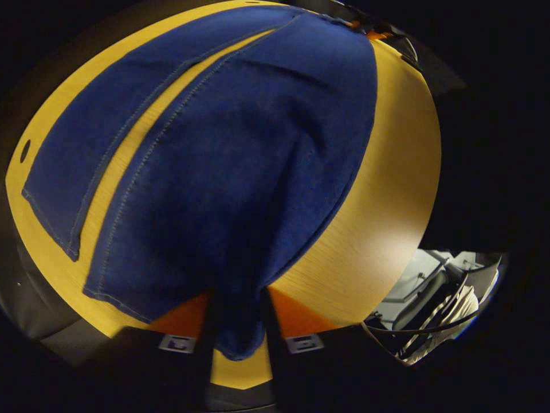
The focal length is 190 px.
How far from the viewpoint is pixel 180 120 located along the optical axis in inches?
4.86

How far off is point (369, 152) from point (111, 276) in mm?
277

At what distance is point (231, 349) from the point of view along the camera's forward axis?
12.3 cm

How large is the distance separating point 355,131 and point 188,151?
0.486ft

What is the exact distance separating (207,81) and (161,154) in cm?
9.0

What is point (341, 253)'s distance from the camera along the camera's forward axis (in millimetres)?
146

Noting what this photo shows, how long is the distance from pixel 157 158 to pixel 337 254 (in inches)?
6.92

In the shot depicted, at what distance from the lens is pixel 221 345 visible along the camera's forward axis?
122mm

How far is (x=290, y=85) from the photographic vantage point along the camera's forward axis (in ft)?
0.444

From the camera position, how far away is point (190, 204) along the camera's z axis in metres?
0.128

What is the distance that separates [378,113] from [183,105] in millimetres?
194

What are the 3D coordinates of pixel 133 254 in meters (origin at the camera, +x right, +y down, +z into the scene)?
(-0.119, 0.047, 0.117)

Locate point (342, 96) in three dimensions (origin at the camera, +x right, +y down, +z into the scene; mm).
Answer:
(73, -123, 143)

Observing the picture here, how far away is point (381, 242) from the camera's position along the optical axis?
5.99 inches

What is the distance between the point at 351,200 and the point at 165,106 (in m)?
0.188

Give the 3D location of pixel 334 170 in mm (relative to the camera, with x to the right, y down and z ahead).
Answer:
(50, -33, 142)

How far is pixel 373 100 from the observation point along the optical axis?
0.147 m

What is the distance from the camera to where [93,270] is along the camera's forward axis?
105mm
